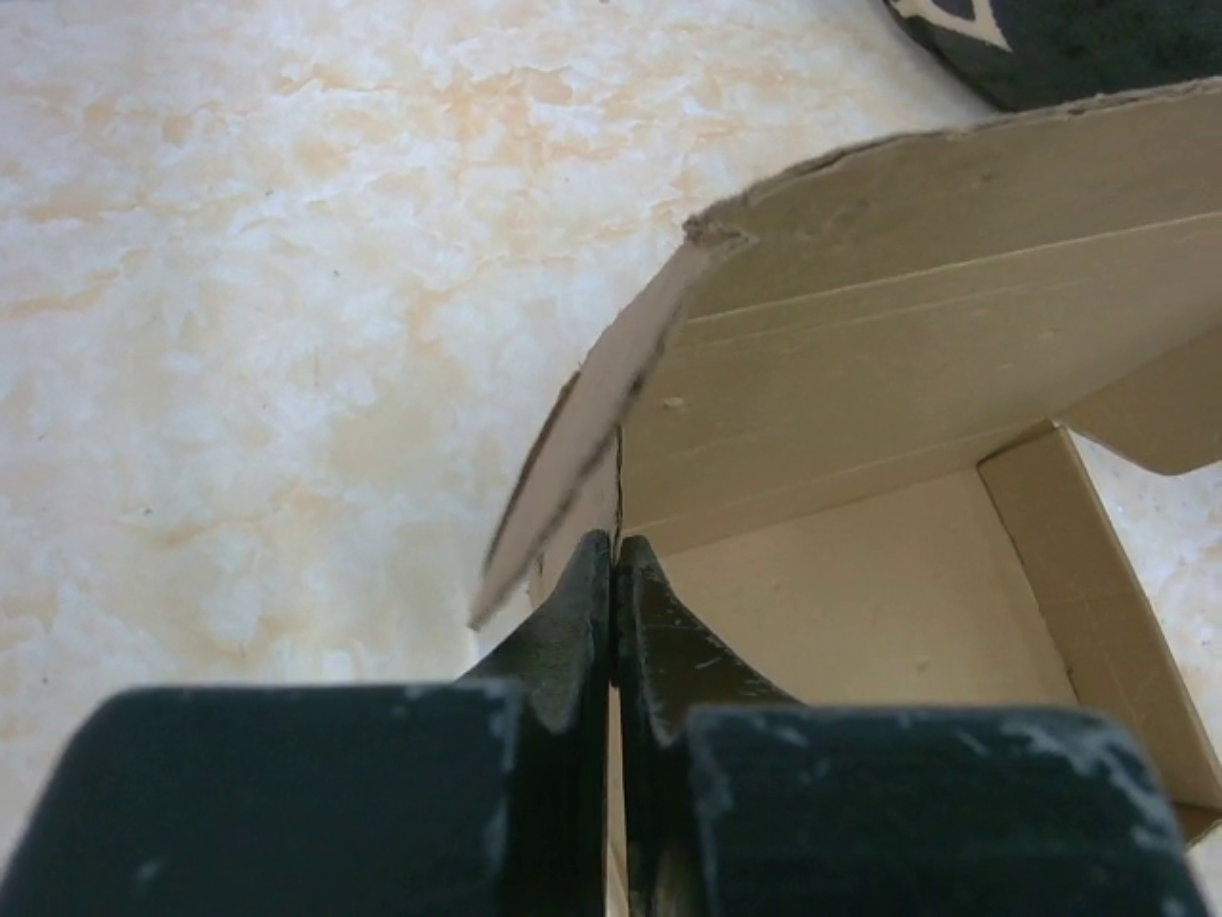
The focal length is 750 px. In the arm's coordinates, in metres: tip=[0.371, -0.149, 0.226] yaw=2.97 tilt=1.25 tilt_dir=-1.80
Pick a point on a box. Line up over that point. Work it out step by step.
Box: pixel (863, 358)
Spot straight below the gripper: (559, 664)
Error right in the picture ≈ 0.064 m
Error up in the picture ≈ 0.058 m
Picture right, in the arm's axes = (cos(yaw), sin(yaw)) = (cos(2.97), sin(2.97)) = (-0.985, 0.171)
Picture up, in the arm's axes = (-sin(yaw), cos(yaw)) = (-0.171, -0.985)
Move = error right * picture right + error up * picture up = 0.064 * (-0.985, 0.171) + 0.058 * (-0.171, -0.985) = (-0.073, -0.046) m
Goal = tip + move = (0.371, -0.149) + (-0.073, -0.046) = (0.298, -0.195) m
Distance to move = sqrt((-0.073)^2 + (-0.046)^2) = 0.086 m
Already lined up (within 0.02 m)? 0.086 >= 0.02, so no
